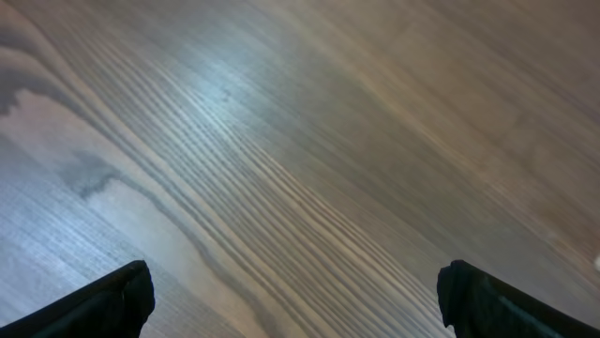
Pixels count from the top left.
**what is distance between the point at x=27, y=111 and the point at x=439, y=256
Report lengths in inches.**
17.4in.

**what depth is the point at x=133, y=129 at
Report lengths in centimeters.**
30.7cm.

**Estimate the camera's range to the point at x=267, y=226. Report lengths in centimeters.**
30.5cm.

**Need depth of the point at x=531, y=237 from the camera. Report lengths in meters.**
0.326m.

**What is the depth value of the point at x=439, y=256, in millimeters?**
315mm.

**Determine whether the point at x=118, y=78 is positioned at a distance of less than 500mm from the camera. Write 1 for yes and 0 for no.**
1

